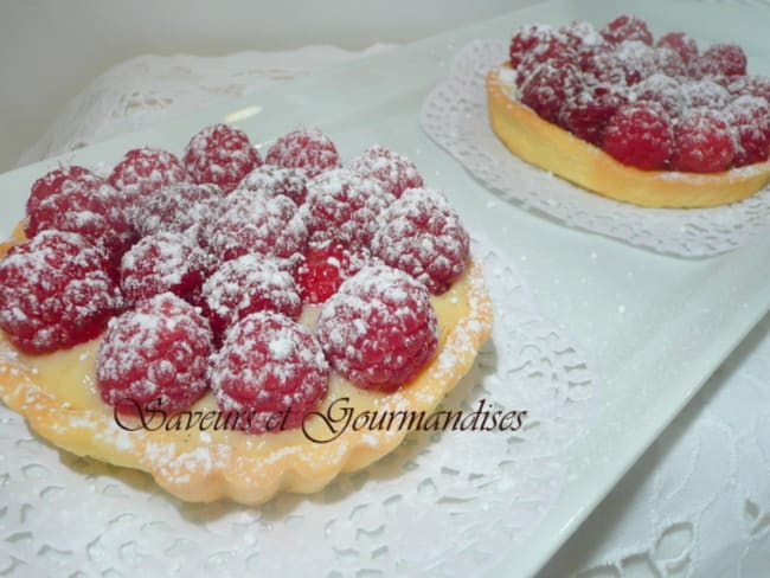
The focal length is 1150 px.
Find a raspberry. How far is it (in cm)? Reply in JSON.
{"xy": [379, 328], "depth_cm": 19.3}
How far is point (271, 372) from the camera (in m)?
0.186
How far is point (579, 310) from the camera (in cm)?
25.0
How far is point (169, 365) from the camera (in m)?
0.189
